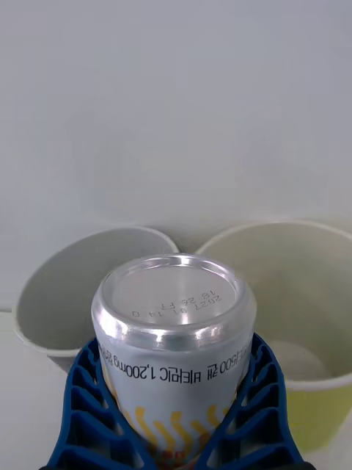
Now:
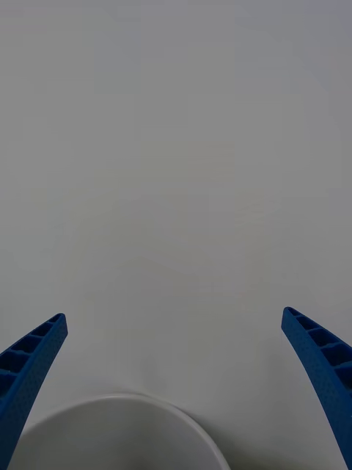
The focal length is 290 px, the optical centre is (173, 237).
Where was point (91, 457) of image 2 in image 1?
[81, 257]
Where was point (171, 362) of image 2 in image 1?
[109, 184]
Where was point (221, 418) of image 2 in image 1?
[151, 208]
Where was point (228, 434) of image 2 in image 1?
[158, 217]
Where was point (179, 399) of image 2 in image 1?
[123, 207]
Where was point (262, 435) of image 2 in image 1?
[176, 208]
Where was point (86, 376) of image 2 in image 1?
[64, 219]
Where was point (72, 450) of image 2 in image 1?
[69, 257]
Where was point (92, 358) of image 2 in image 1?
[62, 204]
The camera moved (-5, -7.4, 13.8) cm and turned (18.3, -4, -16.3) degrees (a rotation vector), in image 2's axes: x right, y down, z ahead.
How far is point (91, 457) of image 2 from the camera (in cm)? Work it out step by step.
Same point in image 1: (81, 257)
Lens distortion: too large to triangulate
Estimated depth ≈ 25.4 cm
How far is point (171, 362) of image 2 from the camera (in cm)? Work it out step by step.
Same point in image 1: (109, 184)
Lens distortion: small
Without the rotation = (109, 184) rotated by (-18.3, 4, 16.3) degrees = (135, 264)
Parallax in y = 264 − 362 = -98 px
Pixels from centre = 264 − 237 = 27 px
Depth = (focal length × move down − pixels from centre × move ahead) / parallax = (290 × (-7.4) − 27 × 13.8) / (-98) = (-2146 − 372.6) / (-98) = -2518.6 / (-98) = 25.7 cm
